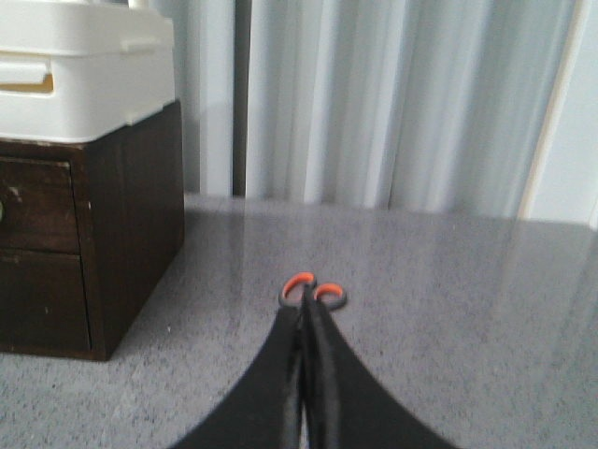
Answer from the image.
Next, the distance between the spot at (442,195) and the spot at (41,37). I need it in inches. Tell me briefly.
26.8 in
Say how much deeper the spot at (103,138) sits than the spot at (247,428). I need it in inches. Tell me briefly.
Looks like 12.3 in.
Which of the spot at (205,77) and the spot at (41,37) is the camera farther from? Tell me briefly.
I'd go with the spot at (205,77).
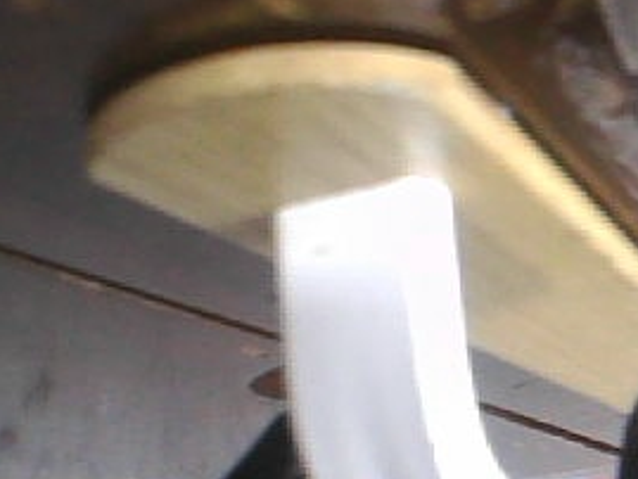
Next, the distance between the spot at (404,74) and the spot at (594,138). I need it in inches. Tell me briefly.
1.0 in
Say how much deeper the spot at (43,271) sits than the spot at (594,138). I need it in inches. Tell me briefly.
Looks like 1.0 in.
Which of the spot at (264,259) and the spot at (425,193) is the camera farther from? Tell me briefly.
I'd go with the spot at (264,259).
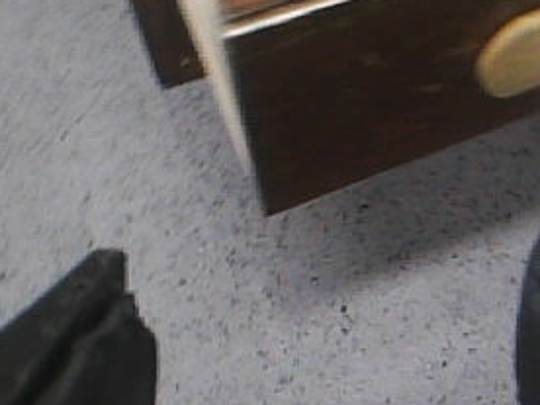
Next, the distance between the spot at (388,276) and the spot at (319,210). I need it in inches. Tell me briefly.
1.5 in
